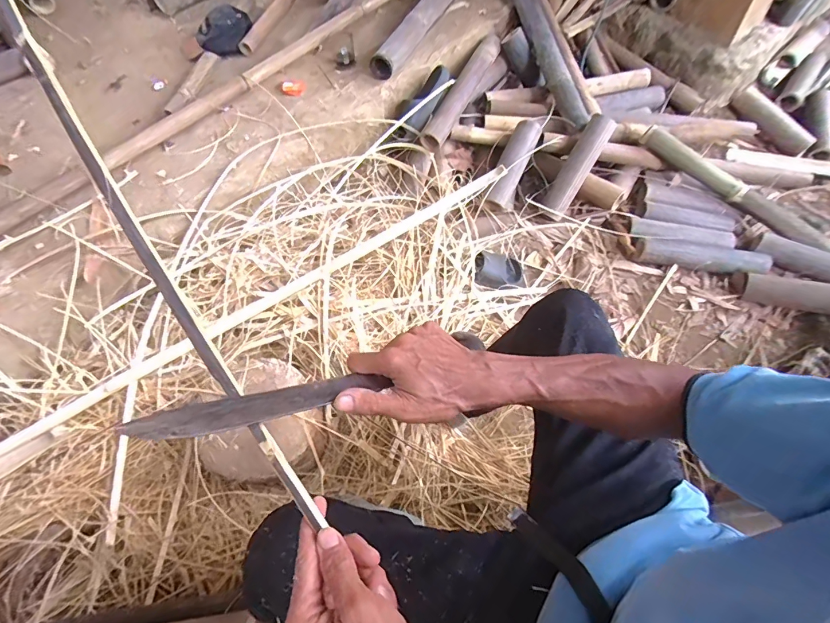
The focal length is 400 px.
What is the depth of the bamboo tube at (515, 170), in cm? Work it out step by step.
Edge pixels: (530, 119), (496, 206)
Actual span ~ 28.8 cm
Span in pixels = sqrt((530 - 496)**2 + (206 - 119)**2) = 93 px
Distance from the camera = focal length * actual span / span in pixels = 400 * 28.8 / 93 = 123.9 cm
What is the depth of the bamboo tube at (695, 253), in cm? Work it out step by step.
Edge pixels: (635, 248), (770, 267)
Actual span ~ 40.8 cm
Span in pixels = sqrt((770 - 635)**2 + (267 - 248)**2) = 136 px
Distance from the camera = focal length * actual span / span in pixels = 400 * 40.8 / 136 = 120.0 cm
